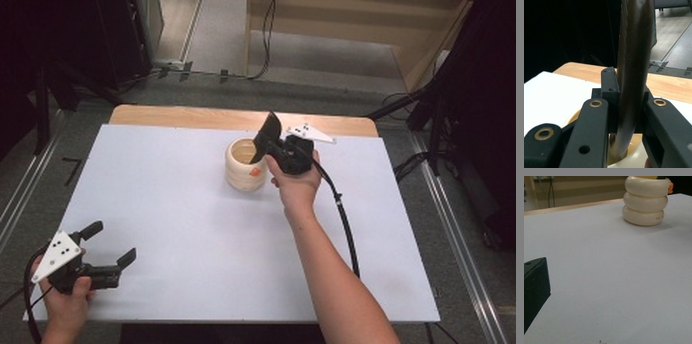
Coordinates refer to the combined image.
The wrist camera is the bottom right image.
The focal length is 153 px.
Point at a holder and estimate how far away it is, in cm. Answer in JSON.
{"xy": [645, 203], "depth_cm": 32.4}
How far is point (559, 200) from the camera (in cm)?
149.1
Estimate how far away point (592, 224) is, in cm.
35.3
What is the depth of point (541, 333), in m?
0.141
